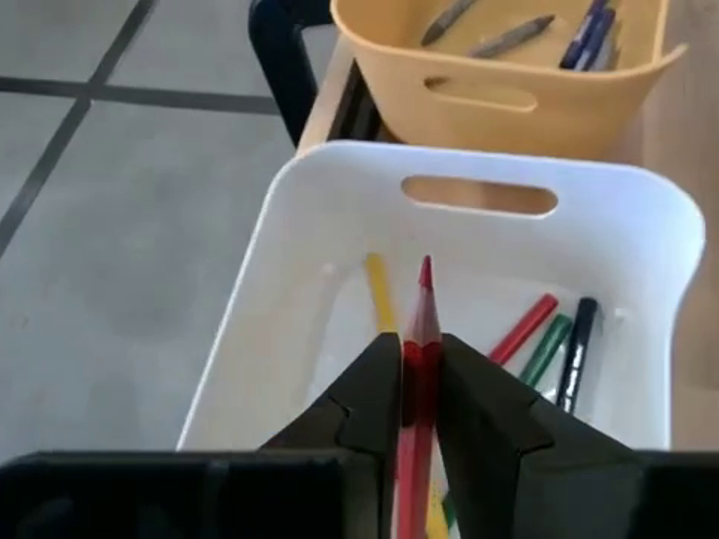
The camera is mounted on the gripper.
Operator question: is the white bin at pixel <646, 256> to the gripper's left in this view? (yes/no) No
